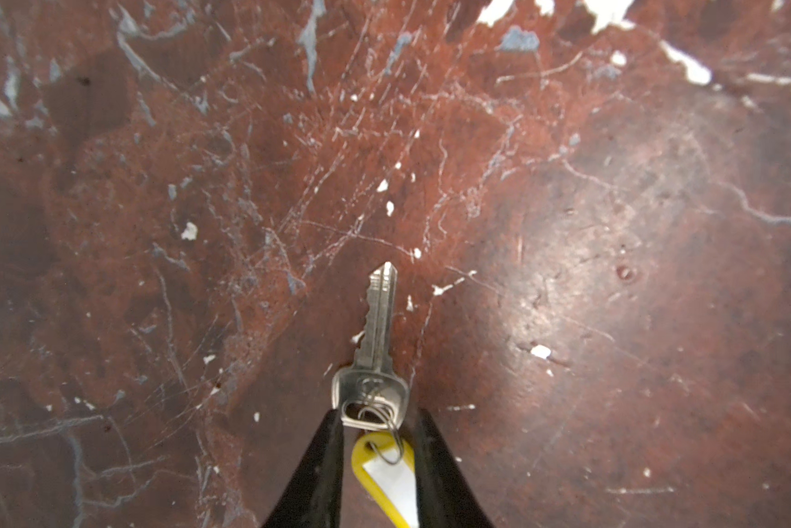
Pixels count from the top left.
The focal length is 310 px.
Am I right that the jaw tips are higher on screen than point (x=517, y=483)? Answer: Yes.
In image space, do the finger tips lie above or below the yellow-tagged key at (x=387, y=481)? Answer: Above.
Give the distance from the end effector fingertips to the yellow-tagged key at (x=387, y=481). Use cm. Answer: 2.4cm.
